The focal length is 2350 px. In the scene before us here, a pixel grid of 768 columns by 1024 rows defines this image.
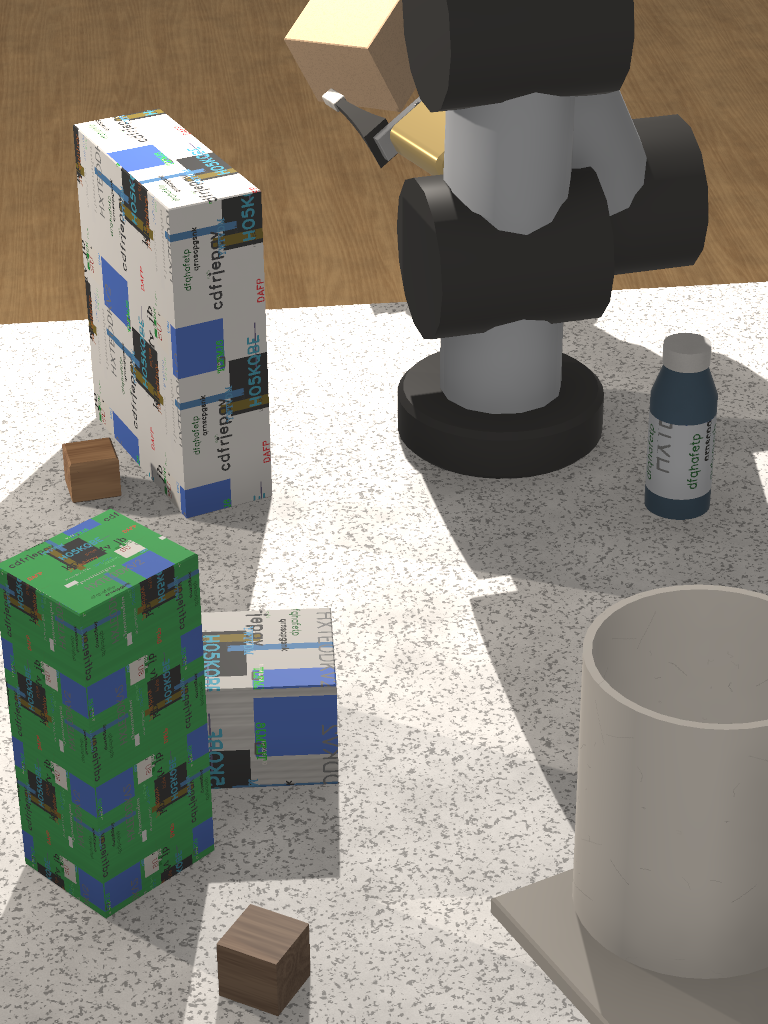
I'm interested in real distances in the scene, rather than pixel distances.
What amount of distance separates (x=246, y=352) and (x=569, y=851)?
0.417m

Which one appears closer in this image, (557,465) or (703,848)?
(703,848)

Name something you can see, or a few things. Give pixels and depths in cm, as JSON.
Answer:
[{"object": "box", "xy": [107, 708], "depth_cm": 111.7}]

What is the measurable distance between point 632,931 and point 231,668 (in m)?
0.507

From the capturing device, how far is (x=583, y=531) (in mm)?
1491

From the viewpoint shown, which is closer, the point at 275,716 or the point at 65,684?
the point at 65,684

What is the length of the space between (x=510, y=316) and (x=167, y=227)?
239 mm

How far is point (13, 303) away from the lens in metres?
3.486

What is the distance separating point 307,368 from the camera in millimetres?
1688

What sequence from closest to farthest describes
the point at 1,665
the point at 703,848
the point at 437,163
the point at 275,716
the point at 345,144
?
the point at 703,848 < the point at 275,716 < the point at 1,665 < the point at 437,163 < the point at 345,144

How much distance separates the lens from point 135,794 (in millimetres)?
1155

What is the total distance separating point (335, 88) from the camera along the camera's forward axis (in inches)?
71.89

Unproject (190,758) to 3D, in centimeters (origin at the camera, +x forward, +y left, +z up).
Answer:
(117.7, 9.7, -12.4)

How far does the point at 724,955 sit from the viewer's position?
765 mm

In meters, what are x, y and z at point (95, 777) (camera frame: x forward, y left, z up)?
(1.128, 0.139, -0.128)

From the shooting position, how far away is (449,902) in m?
1.182

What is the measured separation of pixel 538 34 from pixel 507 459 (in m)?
0.288

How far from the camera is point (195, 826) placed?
1.199 meters
